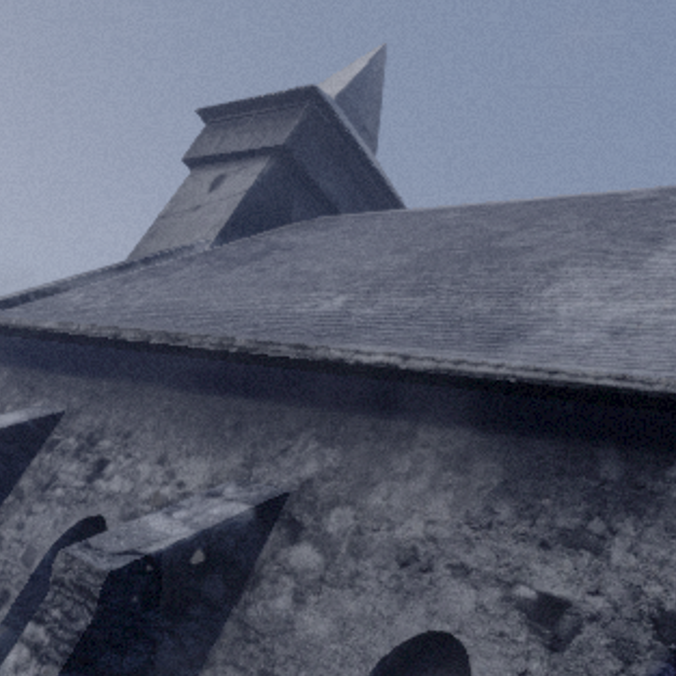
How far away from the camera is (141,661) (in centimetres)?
526

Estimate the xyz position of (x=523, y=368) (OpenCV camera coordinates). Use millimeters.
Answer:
(1304, 211, 4676)

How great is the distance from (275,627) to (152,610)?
0.87 metres

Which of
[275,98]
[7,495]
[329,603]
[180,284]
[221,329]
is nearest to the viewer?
[329,603]

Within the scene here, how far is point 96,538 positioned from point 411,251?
20.5 ft

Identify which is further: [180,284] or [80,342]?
[180,284]

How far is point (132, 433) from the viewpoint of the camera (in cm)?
809

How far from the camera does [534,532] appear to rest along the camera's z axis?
444 centimetres

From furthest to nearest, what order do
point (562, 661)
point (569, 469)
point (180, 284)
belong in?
point (180, 284) → point (569, 469) → point (562, 661)

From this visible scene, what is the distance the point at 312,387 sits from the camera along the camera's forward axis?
669 cm

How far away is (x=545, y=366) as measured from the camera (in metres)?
4.63

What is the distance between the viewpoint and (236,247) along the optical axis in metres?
14.8

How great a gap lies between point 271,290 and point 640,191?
6.33 m

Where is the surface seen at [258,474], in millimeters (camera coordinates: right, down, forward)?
(-659, 1211, 6463)

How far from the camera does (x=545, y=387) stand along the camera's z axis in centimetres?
462

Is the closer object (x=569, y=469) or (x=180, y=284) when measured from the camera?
(x=569, y=469)

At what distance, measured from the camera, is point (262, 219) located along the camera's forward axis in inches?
644

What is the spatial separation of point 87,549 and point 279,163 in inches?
490

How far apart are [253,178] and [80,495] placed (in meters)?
9.83

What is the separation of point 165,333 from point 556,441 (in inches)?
178

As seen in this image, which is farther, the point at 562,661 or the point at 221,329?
the point at 221,329

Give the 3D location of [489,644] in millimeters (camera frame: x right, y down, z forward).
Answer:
(952, 1909, 4227)

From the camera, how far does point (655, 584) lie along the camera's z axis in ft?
12.4
